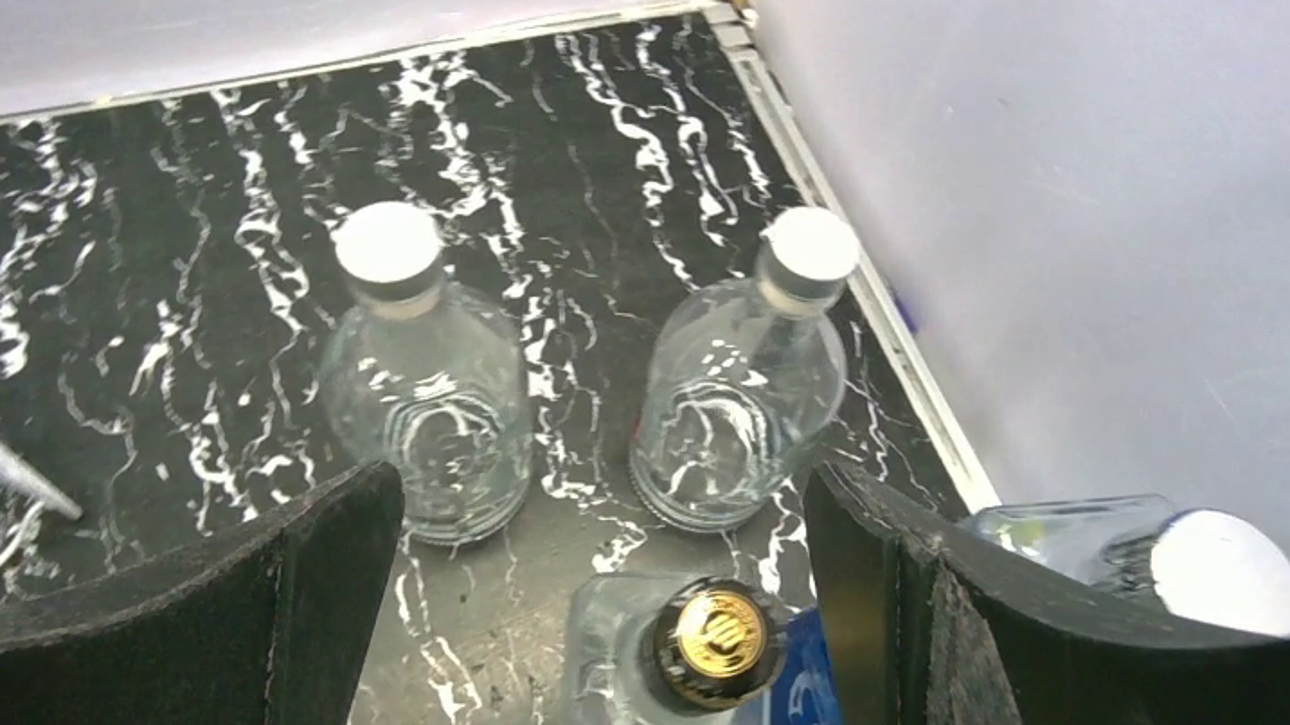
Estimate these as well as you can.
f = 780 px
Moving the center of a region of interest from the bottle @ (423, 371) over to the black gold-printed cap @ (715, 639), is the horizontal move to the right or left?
right
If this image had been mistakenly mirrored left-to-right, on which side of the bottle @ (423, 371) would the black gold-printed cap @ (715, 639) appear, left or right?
left
